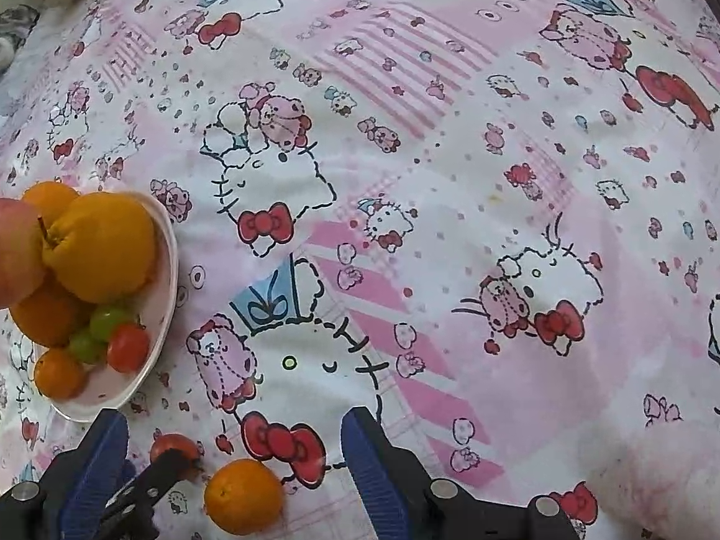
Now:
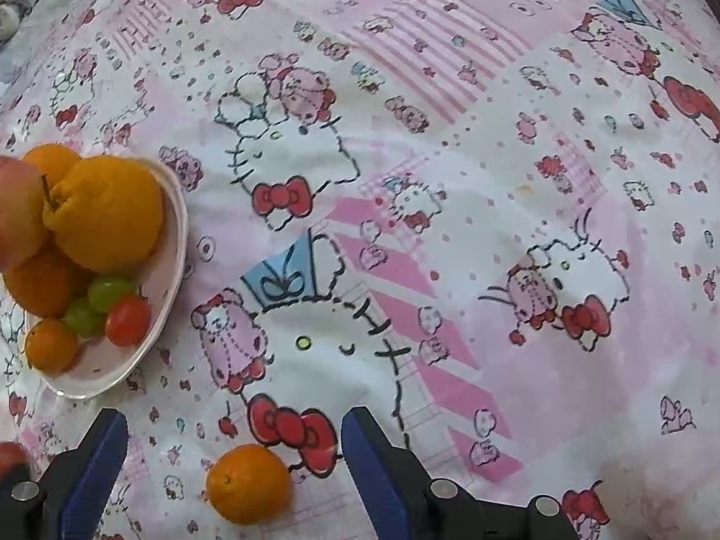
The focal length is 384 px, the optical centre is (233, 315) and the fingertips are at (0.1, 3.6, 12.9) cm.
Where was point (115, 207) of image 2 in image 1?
[110, 242]
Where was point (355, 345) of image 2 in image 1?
[336, 362]
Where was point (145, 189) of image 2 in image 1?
[137, 224]
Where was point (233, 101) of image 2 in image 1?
[217, 132]
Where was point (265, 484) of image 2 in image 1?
[259, 495]
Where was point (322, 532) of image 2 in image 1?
out of view
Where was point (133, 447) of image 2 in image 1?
[140, 466]
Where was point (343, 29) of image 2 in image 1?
[315, 53]
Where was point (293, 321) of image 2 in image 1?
[279, 343]
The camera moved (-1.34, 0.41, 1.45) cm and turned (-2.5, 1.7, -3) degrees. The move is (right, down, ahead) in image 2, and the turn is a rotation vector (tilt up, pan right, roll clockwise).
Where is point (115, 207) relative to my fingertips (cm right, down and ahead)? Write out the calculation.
Same point in image 1: (110, 242)
Lens distortion: small
Corrected for the turn = (110, 242) rotated by (2.5, -1.7, 3) degrees = (101, 217)
Disparity in x = 101 − 115 = -14 px
Pixels from centre = 101 − 233 = -132 px
Depth = (focal length × move right − pixels from centre × move ahead) / disparity = (384 × (-1.34) − (-132) × 1.45) / (-14) = (-514.56 − (-191.4)) / (-14) = -323.16 / (-14) = 23.1 cm
Right of the camera ≈ -7.6 cm
Down from the camera ≈ -6.9 cm
Offset = (right, down, depth) − fingertips = (-7.6, -6.9, 23.1) − (0.1, 3.6, 12.9) = (-7.7, -10.5, 10.2) cm
Between the fingers? no
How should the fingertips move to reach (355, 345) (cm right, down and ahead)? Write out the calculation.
Same point in image 1: (336, 362)
Lens distortion: small
Corrected for the turn = (336, 362) rotated by (2.5, -1.7, 3) degrees = (321, 350)
Disparity in x = 321 − 355 = -34 px
Pixels from centre = 321 − 233 = 88 px
Depth = (focal length × move right − pixels from centre × move ahead) / disparity = (384 × (-1.34) − 88 × 1.45) / (-34) = (-514.56 − 127.6) / (-34) = -642.16 / (-34) = 18.9 cm
Right of the camera ≈ 6.2 cm
Down from the camera ≈ 1.5 cm
Offset = (right, down, depth) − fingertips = (6.2, 1.5, 18.9) − (0.1, 3.6, 12.9) = (6.1, -2.1, 6.0) cm
Between the fingers? no
